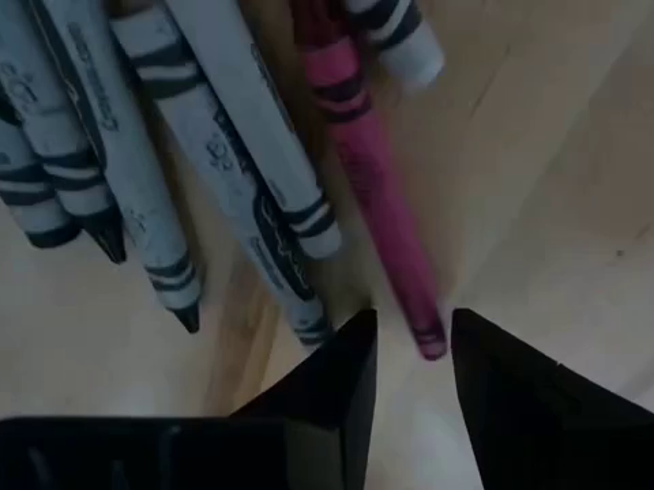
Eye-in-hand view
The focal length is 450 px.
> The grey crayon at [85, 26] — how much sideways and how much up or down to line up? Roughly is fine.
48 millimeters left, 63 millimeters up
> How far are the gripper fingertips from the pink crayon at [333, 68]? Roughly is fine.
65 millimeters
